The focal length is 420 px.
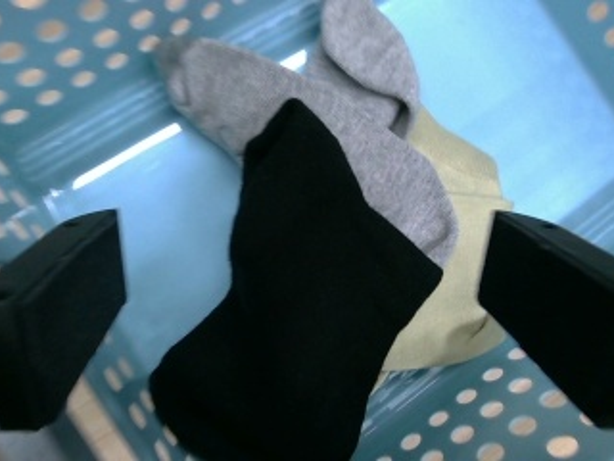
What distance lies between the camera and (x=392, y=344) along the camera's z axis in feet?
0.534

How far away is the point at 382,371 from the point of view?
0.585 ft

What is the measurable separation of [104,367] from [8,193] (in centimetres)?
7.3

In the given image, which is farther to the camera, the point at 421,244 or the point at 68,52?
the point at 421,244

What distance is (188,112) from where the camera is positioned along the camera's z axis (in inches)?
6.71

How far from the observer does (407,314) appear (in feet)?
0.529

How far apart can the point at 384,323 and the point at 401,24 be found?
0.498ft

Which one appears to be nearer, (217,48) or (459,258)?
(217,48)

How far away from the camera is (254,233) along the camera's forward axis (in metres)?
0.145

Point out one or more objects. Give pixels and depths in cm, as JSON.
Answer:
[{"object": "grey sock", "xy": [350, 123], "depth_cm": 16.7}, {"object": "black sock", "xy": [302, 289], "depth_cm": 14.9}, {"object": "pale beige sock", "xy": [455, 289], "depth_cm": 18.6}]

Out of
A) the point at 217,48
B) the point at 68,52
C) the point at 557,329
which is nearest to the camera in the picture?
the point at 557,329

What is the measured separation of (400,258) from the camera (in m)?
0.158

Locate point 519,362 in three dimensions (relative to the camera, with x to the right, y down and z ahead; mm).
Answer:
(88, 55, 181)

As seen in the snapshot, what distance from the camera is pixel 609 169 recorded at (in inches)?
9.09

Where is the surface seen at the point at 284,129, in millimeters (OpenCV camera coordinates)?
(-8, -35, 145)

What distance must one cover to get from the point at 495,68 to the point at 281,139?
143 mm

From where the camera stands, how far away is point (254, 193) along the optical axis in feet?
0.473

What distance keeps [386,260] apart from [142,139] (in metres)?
0.117
